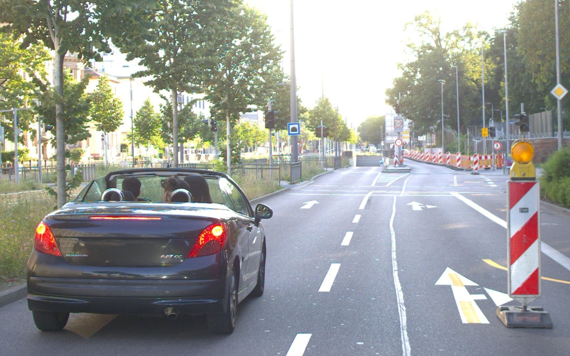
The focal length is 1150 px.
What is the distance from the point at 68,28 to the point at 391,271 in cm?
717

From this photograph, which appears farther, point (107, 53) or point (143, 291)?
point (107, 53)

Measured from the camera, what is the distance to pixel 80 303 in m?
8.89

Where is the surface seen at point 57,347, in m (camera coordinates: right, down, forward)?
(-1.77, 1.31, 8.98)

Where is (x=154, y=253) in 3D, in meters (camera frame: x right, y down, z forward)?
(-0.99, 0.57, 8.72)

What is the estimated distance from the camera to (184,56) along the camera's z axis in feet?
93.5

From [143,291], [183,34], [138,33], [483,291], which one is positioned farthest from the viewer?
[183,34]

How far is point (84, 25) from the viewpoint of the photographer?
19.3 metres

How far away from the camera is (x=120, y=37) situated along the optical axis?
58.7ft

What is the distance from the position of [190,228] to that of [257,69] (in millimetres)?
28616

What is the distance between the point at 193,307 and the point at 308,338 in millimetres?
1124

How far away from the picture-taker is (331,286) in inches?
511

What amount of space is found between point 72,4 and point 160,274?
9.73 m

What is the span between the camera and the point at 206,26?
28195 millimetres

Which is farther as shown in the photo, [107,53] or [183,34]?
[183,34]

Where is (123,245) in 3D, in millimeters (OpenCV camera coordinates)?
(-1241, 513, 8860)

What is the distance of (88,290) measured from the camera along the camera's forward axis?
8.83 metres

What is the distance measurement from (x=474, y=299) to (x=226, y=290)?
4105 mm

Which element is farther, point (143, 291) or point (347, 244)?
point (347, 244)

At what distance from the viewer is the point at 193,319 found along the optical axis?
8796 millimetres

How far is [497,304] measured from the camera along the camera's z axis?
38.3ft

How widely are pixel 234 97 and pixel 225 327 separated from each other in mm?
29992

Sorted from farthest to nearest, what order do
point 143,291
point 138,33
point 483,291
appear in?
point 138,33 → point 483,291 → point 143,291
